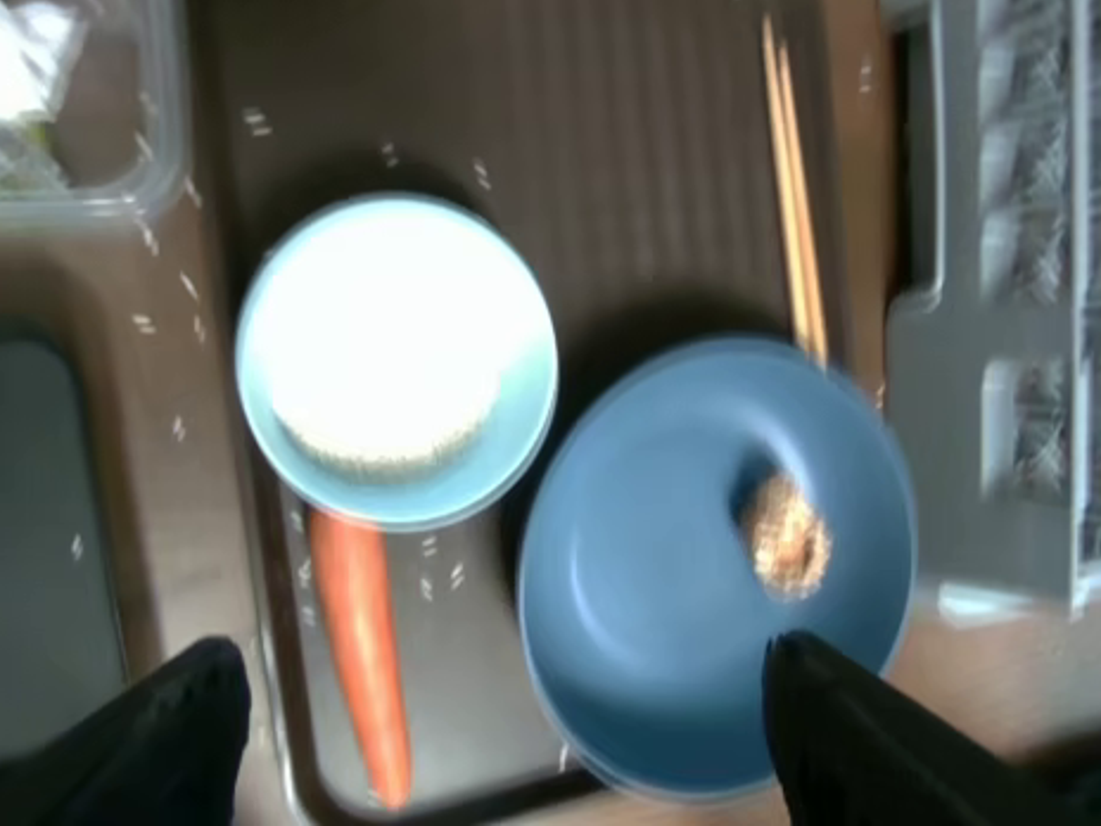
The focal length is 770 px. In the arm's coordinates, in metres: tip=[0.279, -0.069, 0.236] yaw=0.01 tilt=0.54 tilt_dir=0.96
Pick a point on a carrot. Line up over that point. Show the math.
Carrot: at (345, 542)
Spot straight below the gripper: (324, 476)
Gap right in the picture ≈ 0.009 m
Gap up in the picture ≈ -0.027 m
Picture right, in the arm's axes = (cos(yaw), sin(yaw)) = (cos(0.01), sin(0.01)) = (1.000, 0.010)
Picture up, in the arm's axes = (-sin(yaw), cos(yaw)) = (-0.010, 1.000)
Move = gap right · picture right + gap up · picture up = 0.009 · (1.000, 0.010) + (-0.027) · (-0.010, 1.000) = (0.009, -0.027) m
New position = tip + move = (0.279, -0.069) + (0.009, -0.027) = (0.288, -0.096) m
Distance to move = √(0.009² + (-0.027)²) = 0.028 m
Already lined up (within 0.02 m)? 0.028 ≥ 0.02, so no
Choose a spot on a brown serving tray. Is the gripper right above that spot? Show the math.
Brown serving tray: at (535, 93)
Spot straight below the gripper: (324, 476)
Gap right in the picture ≈ 0.095 m
Gap up in the picture ≈ 0.165 m
Picture right, in the arm's axes = (cos(yaw), sin(yaw)) = (cos(0.01), sin(0.01)) = (1.000, 0.010)
Picture up, in the arm's axes = (-sin(yaw), cos(yaw)) = (-0.010, 1.000)
Move = gap right · picture right + gap up · picture up = 0.095 · (1.000, 0.010) + 0.165 · (-0.010, 1.000) = (0.093, 0.166) m
New position = tip + move = (0.279, -0.069) + (0.093, 0.166) = (0.372, 0.097) m
Distance to move = √(0.093² + 0.166²) = 0.190 m
Lined up (within 0.02 m)? 0.190 ≥ 0.02, so no
